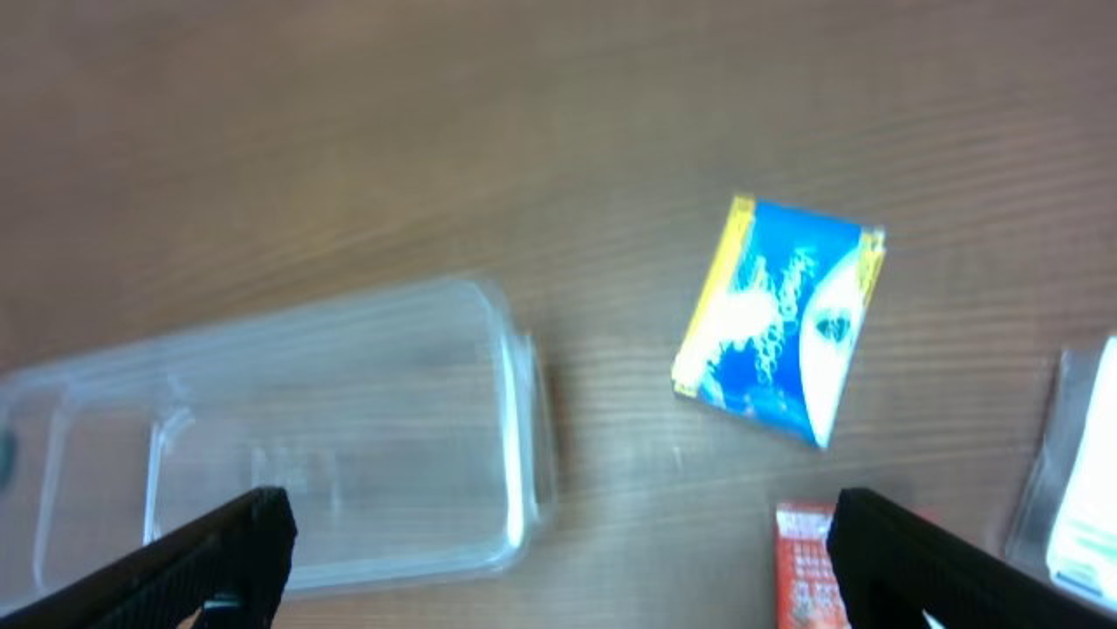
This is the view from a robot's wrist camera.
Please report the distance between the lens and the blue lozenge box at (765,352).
Its depth is about 29.7 cm.
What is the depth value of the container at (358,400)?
38.2 cm from the camera.
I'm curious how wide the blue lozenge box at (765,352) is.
Approximately 8.0 cm.
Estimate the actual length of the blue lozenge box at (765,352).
It's about 11.7 cm long.
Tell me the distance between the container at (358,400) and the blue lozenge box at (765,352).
My estimate is 26.0 cm.
